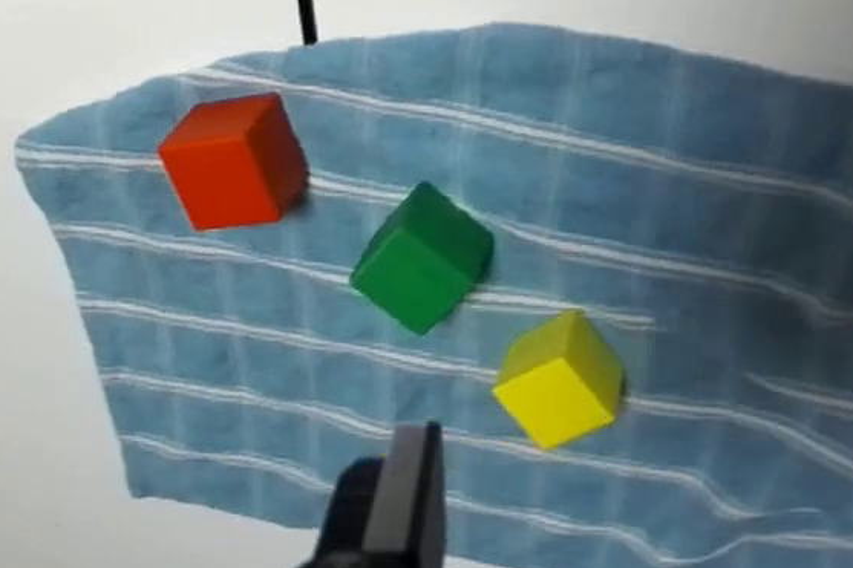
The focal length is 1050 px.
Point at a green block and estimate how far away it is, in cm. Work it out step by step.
Pixel: (428, 256)
Edges: (384, 310), (463, 212)
Size in pixels = sqrt((463 - 384)^2 + (310 - 212)^2) = 126 px
Real size: about 6.6 cm
Depth = focal length * real size / size in pixels = 1050 * 6.6 / 126 = 55.0 cm
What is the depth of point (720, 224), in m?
0.539
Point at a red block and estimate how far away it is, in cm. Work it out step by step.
Pixel: (230, 152)
Edges: (175, 189), (296, 138)
Size in pixels = sqrt((296 - 175)^2 + (189 - 138)^2) = 131 px
Real size: about 6.7 cm
Depth = focal length * real size / size in pixels = 1050 * 6.7 / 131 = 53.7 cm
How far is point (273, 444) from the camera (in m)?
0.706
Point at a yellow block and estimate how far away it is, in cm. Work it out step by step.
Pixel: (556, 386)
Edges: (524, 336), (597, 428)
Size in pixels = sqrt((597 - 524)^2 + (428 - 336)^2) = 117 px
Real size: about 6.6 cm
Depth = focal length * real size / size in pixels = 1050 * 6.6 / 117 = 59.2 cm
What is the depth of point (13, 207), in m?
0.638
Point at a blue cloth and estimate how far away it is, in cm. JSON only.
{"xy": [781, 221], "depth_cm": 53.0}
